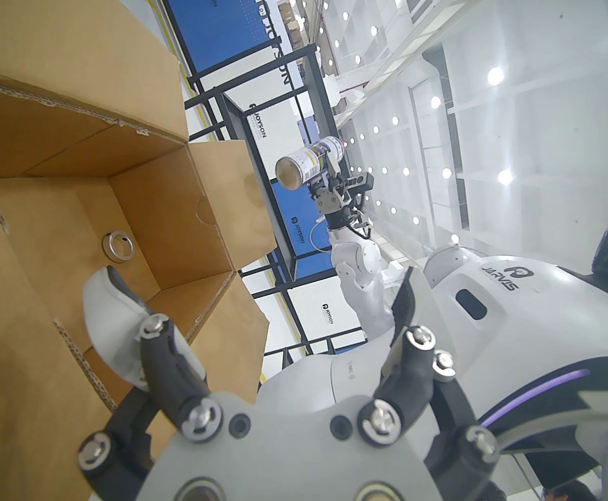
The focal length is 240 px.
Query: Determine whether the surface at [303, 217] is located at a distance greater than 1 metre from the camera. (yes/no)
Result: Yes.
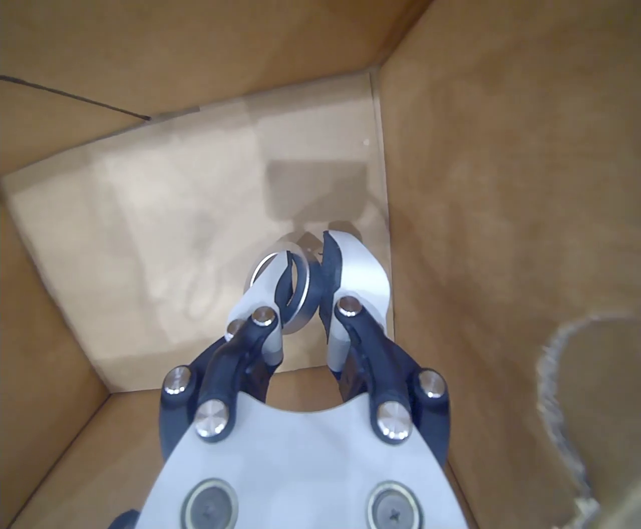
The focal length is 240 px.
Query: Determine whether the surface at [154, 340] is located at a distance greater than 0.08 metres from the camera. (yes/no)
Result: Yes.
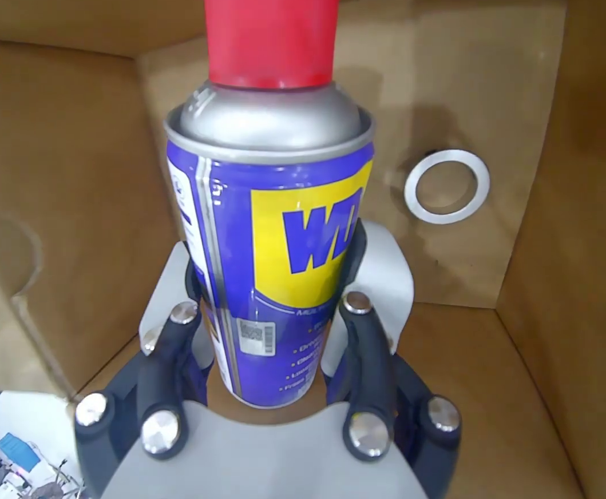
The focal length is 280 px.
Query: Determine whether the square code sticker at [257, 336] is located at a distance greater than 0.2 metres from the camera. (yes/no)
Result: No.
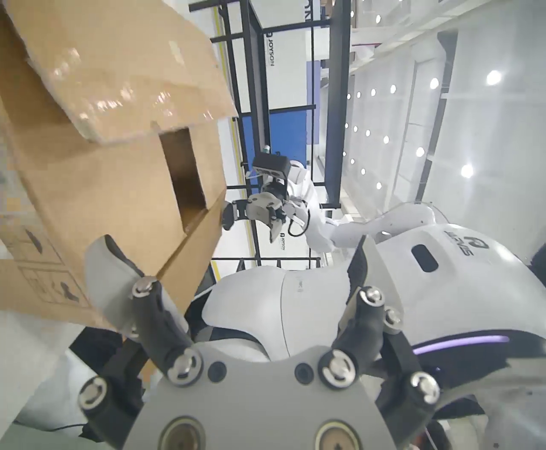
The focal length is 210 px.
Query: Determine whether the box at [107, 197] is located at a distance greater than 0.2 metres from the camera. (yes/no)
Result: No.
